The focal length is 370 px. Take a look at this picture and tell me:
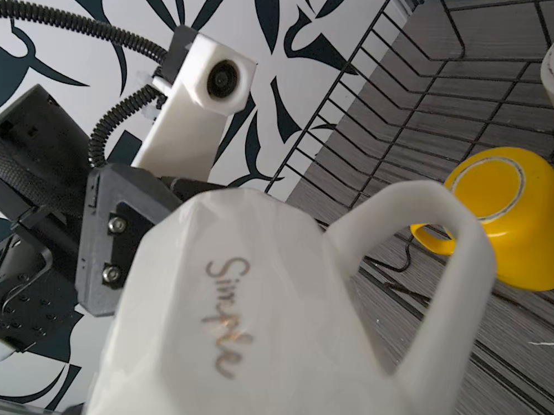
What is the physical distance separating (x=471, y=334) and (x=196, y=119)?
161 mm

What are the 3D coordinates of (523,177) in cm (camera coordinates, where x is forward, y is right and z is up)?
(26.8, 16.7, 1.9)

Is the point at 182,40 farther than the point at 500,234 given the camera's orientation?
No

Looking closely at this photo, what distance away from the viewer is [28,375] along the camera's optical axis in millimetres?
648

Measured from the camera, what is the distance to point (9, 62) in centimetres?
47.7

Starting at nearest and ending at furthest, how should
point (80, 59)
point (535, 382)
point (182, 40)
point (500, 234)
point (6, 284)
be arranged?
point (182, 40) → point (6, 284) → point (500, 234) → point (535, 382) → point (80, 59)

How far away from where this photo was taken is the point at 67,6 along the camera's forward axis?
1.588ft

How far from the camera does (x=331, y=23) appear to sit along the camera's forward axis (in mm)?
655

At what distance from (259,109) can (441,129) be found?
0.962 feet

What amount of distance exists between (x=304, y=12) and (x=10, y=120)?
1.757 ft

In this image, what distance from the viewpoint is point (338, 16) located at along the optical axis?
655mm

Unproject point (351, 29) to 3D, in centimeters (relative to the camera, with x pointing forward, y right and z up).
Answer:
(67.4, 12.9, 29.3)

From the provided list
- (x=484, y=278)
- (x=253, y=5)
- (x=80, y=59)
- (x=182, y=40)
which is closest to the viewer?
(x=484, y=278)

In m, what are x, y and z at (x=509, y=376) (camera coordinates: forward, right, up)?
(0.332, 0.196, -0.135)

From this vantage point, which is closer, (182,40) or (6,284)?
(182,40)

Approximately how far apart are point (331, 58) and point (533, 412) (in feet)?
1.81

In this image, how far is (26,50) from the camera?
18.90 inches

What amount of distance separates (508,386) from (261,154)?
47.8cm

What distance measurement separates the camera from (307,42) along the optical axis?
0.65 m

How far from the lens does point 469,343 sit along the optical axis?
0.08 m

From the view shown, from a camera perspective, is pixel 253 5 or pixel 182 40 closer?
pixel 182 40

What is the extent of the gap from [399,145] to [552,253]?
10.78 inches

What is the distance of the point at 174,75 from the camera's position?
0.643ft
